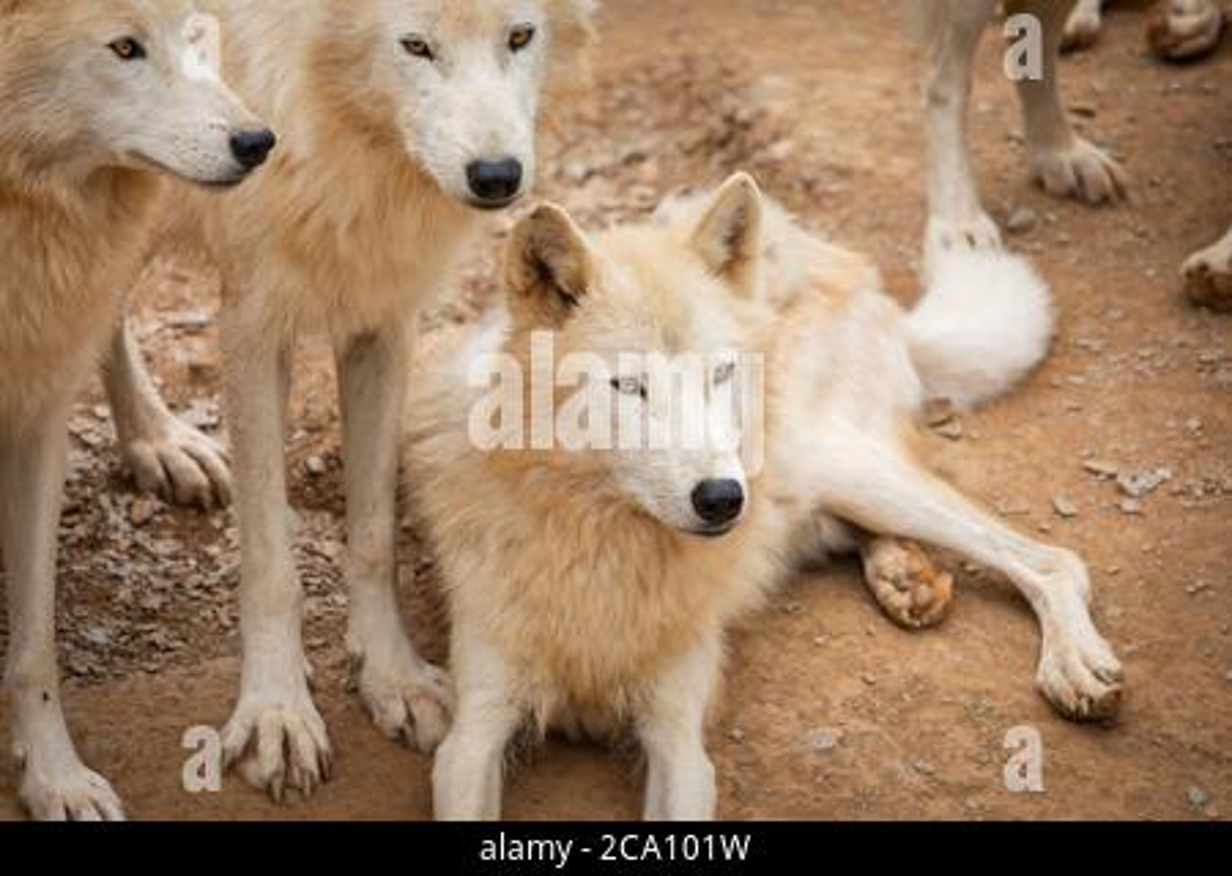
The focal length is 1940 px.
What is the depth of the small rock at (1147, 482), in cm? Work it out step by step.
Opposite edges: (1116, 485), (1171, 477)
Actual size ≈ 16.9 cm
Size in pixels = √((1171 − 1116)² + (485 − 477)²) = 56 px
Depth = focal length × actual size / size in pixels = 1940 × 16.9 / 56 = 585.5 cm
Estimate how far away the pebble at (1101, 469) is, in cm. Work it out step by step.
Opposite edges: (1081, 465), (1120, 471)
Actual size ≈ 12.0 cm
Size in pixels = √((1120 − 1081)² + (471 − 465)²) = 39 px
Depth = focal length × actual size / size in pixels = 1940 × 12.0 / 39 = 596.9 cm
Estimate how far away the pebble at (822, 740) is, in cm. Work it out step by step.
Opposite edges: (805, 737), (841, 737)
Actual size ≈ 9.3 cm
Size in pixels = 841 − 805 = 36 px
Depth = focal length × actual size / size in pixels = 1940 × 9.3 / 36 = 501.2 cm
